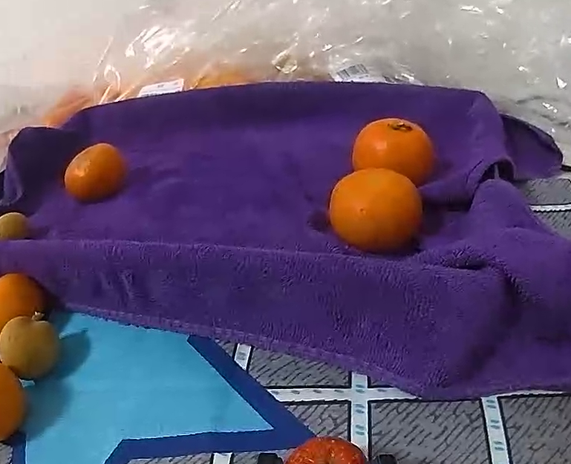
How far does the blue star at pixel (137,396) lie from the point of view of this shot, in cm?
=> 15.3 cm
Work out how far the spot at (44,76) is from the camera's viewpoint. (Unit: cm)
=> 51.4 cm
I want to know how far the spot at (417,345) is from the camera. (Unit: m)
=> 0.132 m
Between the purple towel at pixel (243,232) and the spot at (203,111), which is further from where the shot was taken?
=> the spot at (203,111)
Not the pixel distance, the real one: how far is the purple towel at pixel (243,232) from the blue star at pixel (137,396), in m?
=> 0.095 m
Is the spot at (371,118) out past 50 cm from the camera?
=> no
